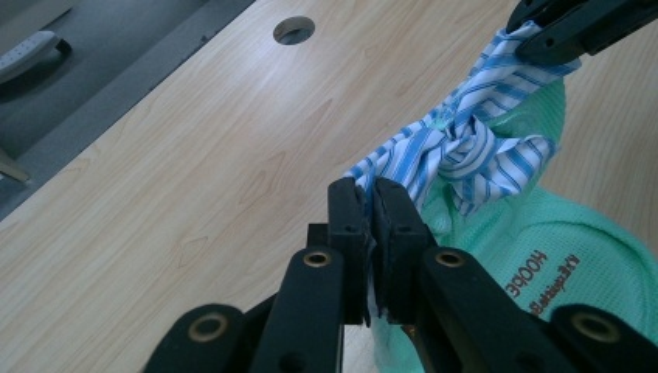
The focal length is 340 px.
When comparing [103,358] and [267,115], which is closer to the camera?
[103,358]

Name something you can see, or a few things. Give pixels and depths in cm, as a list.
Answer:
- striped cloth (457,143): 10.3 cm

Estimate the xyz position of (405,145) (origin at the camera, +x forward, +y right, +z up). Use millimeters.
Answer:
(96, 22, 12)

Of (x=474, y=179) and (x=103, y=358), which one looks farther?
(x=103, y=358)

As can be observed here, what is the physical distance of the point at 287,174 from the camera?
11.55 inches

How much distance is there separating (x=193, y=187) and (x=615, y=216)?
13.02 inches

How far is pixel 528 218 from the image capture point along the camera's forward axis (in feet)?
0.776

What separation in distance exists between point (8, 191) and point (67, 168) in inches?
39.21

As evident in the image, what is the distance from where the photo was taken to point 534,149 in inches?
4.72

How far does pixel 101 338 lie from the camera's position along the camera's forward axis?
0.251m

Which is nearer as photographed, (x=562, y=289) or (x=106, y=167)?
(x=562, y=289)

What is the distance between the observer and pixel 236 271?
259mm

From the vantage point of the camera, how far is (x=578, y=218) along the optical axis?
0.230m

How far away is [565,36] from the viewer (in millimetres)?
119

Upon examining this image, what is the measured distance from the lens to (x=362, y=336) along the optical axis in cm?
22.5

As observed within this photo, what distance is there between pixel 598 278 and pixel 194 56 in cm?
42.3

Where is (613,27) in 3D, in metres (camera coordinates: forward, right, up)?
(0.118, 0.100, 0.056)

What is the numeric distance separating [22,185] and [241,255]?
1.166 m
